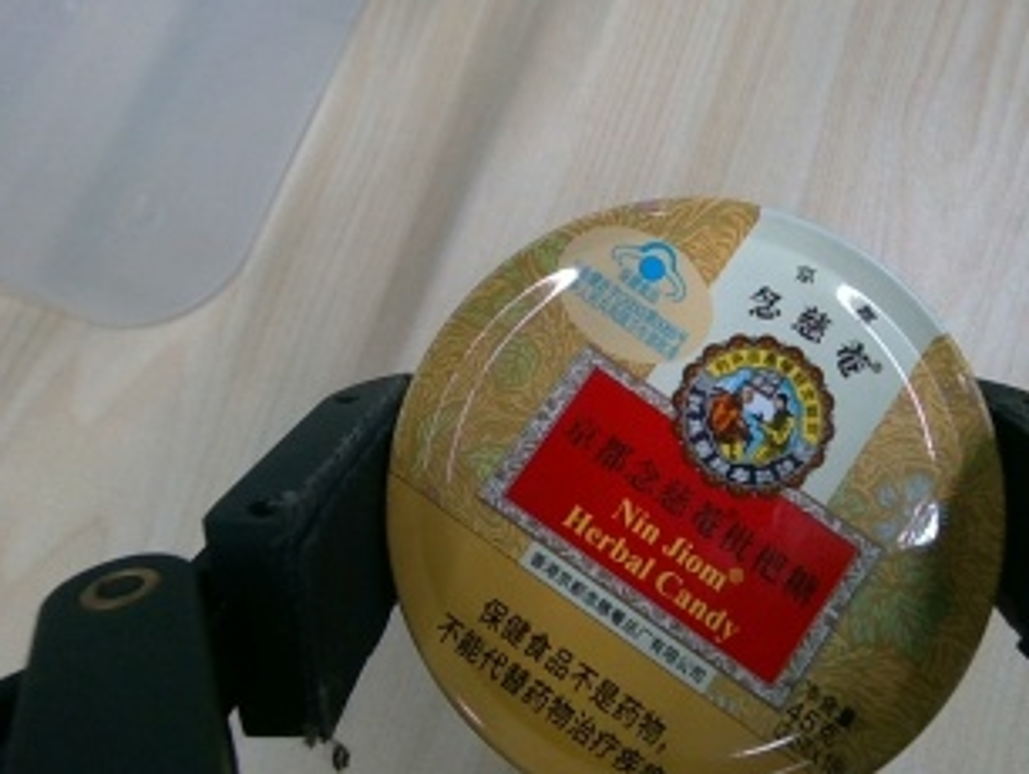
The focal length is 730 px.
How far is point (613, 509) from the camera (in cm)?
8.0
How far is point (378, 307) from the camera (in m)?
0.175
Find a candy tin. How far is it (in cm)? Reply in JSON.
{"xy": [697, 479], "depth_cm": 8.0}
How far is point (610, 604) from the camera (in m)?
0.079
